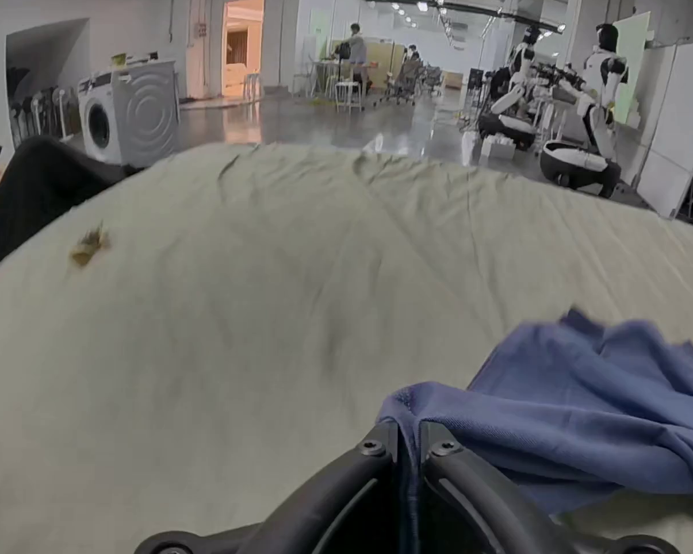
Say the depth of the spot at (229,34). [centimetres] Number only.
585.7
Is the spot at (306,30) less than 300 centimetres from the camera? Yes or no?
No.
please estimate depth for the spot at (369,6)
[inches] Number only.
214.2
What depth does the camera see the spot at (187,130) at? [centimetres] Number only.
394.4
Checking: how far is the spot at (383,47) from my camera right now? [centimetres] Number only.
550.5
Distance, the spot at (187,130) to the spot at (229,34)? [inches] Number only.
155.3
